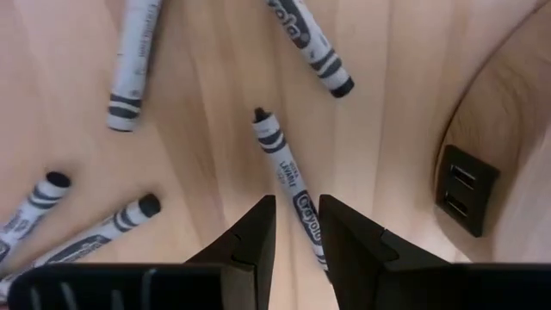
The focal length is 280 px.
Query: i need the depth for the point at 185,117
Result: 0.094 m
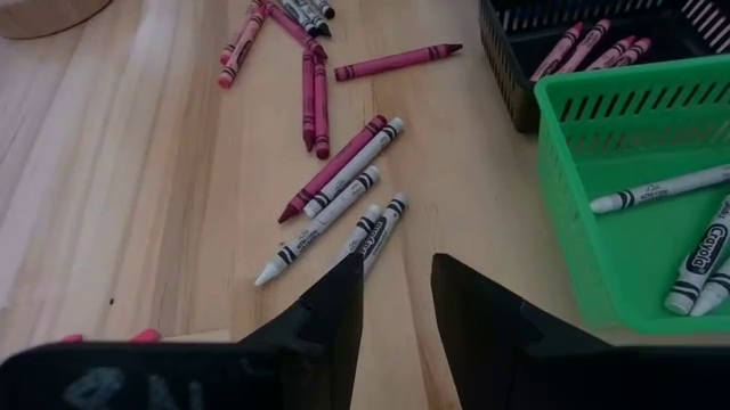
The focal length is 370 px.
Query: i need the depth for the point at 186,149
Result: 0.250 m
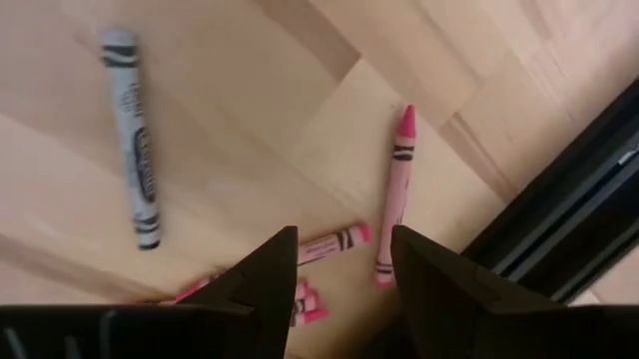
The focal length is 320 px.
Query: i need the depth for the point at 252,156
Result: 0.127 m
